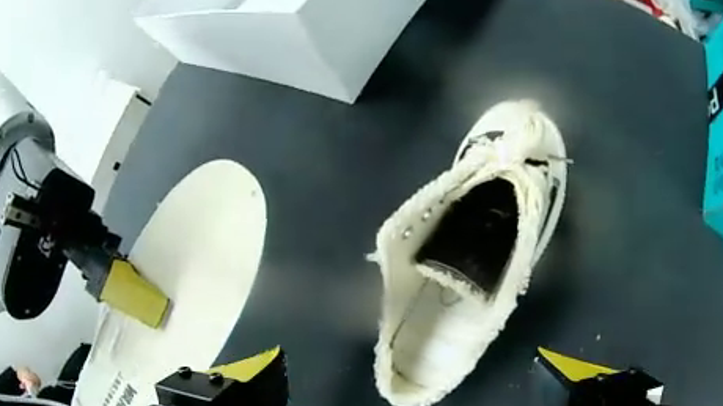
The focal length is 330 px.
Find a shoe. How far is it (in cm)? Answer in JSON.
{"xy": [461, 247], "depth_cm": 23.1}
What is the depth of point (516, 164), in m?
0.207
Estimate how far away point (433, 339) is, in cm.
25.8
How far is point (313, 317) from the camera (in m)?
0.296
